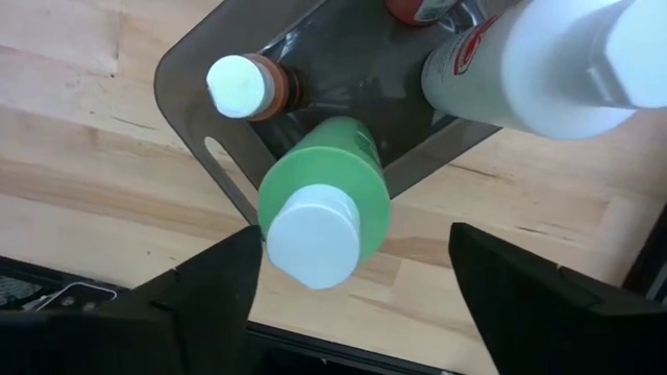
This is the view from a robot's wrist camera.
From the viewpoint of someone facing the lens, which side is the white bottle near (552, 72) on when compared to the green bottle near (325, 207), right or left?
Left

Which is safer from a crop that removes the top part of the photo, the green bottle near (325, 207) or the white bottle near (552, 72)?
The green bottle

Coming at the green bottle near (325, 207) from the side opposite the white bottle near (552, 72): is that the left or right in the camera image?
Left

